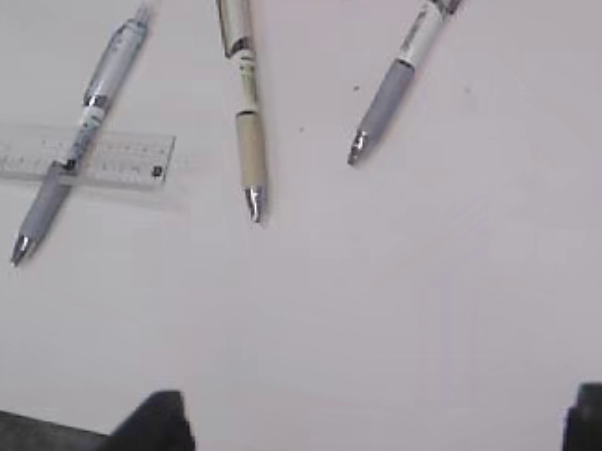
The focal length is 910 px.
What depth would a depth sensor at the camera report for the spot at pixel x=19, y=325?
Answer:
469 mm
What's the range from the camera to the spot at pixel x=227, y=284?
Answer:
443 mm
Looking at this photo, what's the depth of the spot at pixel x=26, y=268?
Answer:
476 mm
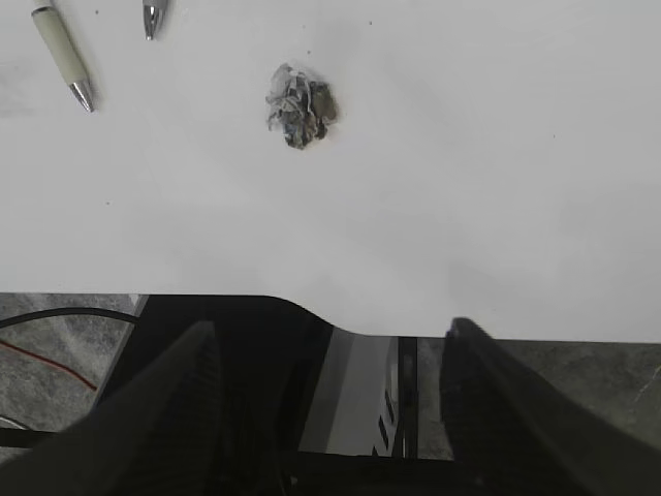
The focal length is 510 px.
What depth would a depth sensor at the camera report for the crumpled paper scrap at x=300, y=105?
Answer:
244 mm
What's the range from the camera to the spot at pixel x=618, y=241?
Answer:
264 mm
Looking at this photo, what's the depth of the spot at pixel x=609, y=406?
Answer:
1062 mm
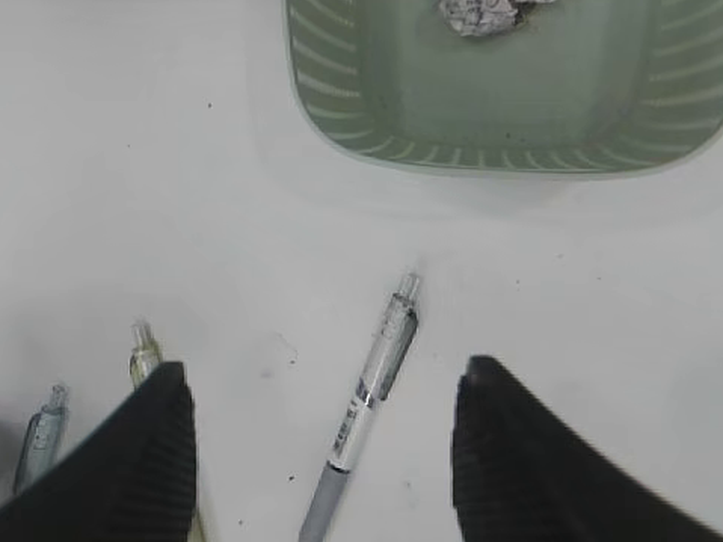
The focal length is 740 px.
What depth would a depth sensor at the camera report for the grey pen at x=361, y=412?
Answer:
343 mm
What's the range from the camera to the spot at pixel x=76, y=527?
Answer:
74 mm
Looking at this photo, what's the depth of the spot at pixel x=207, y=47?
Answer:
346 mm
